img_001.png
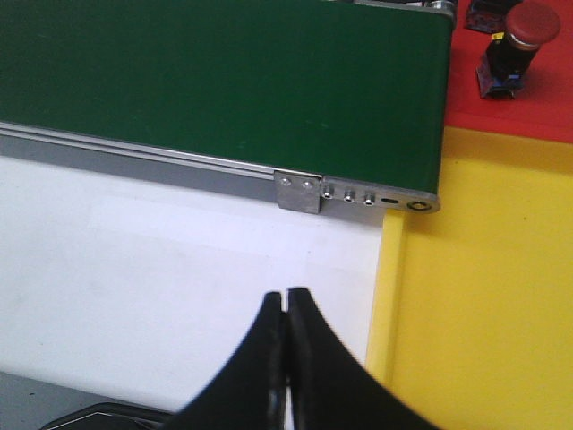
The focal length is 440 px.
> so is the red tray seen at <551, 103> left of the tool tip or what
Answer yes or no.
no
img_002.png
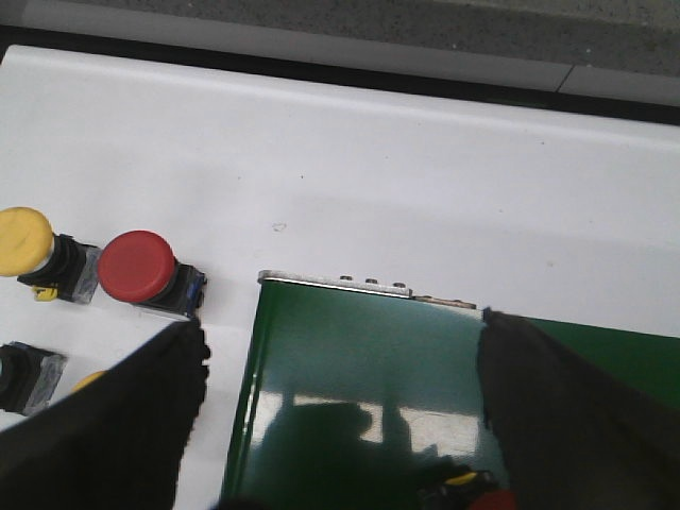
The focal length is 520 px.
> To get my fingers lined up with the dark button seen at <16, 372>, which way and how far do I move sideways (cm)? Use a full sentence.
The lateral offset of the dark button seen at <16, 372> from the gripper fingertips is 16.9 cm left.
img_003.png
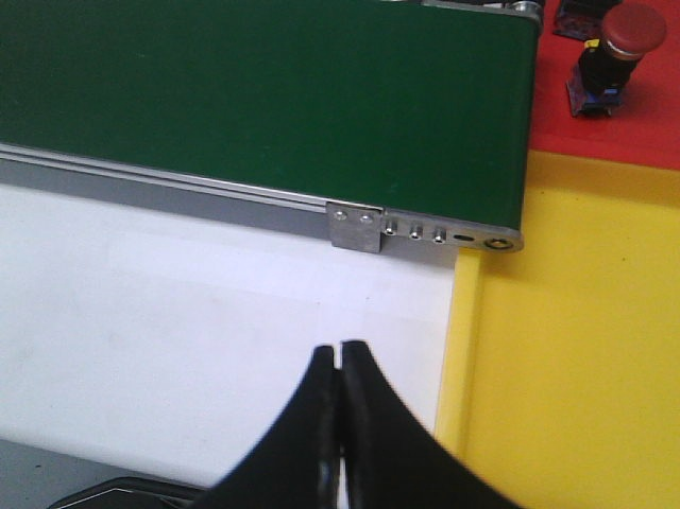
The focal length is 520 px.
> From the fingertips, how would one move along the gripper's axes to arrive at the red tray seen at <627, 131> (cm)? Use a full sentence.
The three-part move needed to put the fingertips on the red tray seen at <627, 131> is 20.5 cm right, 1.4 cm up and 27.6 cm forward.
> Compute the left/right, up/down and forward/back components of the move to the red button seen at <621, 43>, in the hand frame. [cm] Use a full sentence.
My fingers reach the red button seen at <621, 43> once I move 16.9 cm right, 7.3 cm up and 23.4 cm forward.
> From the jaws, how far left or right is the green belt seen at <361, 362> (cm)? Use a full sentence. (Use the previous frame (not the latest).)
For the fingers to line up with the green belt seen at <361, 362>, the hand should shift 1.2 cm right.
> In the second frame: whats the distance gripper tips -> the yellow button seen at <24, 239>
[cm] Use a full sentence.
The distance from the fingertips to the yellow button seen at <24, 239> is 22.4 cm.
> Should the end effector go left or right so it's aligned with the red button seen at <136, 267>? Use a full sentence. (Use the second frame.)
The lateral correction needed for the red button seen at <136, 267> is to the left.
